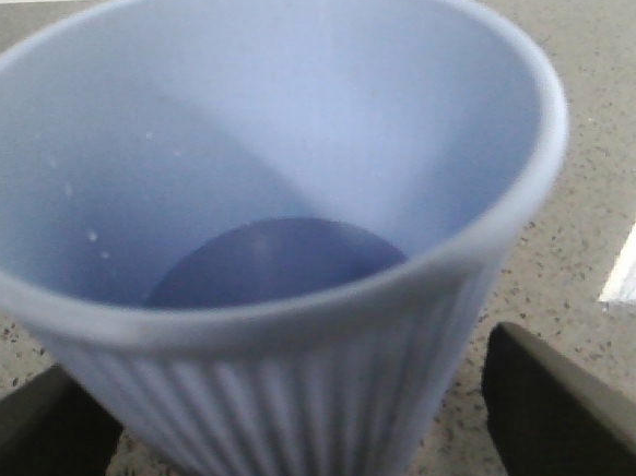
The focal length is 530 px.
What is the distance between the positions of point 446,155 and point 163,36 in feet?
0.19

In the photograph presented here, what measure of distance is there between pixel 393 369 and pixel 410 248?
0.208ft

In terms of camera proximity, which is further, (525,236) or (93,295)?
(525,236)

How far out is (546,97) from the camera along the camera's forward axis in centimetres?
6.8

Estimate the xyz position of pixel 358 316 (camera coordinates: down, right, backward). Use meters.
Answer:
(0.007, 0.004, -0.049)

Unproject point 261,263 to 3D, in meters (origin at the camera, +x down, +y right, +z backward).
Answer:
(0.006, -0.014, -0.134)

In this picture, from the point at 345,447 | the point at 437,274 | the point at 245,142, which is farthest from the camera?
the point at 245,142

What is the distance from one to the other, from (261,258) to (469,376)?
2.90 inches

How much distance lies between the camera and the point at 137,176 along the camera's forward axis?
0.357 ft

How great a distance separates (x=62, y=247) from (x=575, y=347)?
146 mm

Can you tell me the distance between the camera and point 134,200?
110 millimetres

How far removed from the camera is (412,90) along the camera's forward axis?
100 mm

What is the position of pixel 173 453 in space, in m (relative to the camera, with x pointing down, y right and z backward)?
(0.030, -0.020, -0.076)

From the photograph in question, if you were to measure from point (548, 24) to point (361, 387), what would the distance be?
1.068 feet

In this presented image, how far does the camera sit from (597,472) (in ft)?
0.25

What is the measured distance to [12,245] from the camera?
0.07 meters

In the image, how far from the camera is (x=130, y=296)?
0.374ft

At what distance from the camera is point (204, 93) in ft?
0.36

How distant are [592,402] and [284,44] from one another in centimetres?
8.3

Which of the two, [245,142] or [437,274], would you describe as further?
[245,142]

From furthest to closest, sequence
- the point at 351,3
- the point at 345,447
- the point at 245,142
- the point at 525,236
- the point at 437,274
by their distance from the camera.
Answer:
the point at 525,236, the point at 245,142, the point at 351,3, the point at 345,447, the point at 437,274

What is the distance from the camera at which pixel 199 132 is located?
114mm
